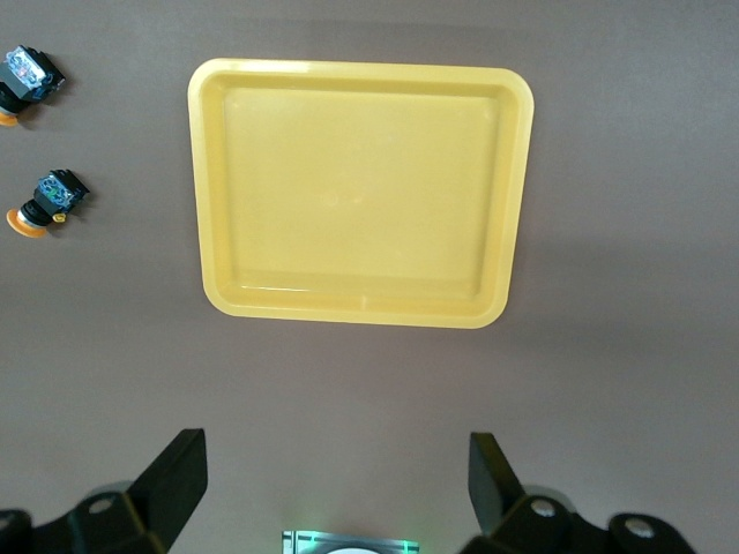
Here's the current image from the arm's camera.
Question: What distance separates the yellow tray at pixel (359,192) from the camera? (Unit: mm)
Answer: 481 mm

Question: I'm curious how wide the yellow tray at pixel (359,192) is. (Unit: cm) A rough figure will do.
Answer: 34 cm

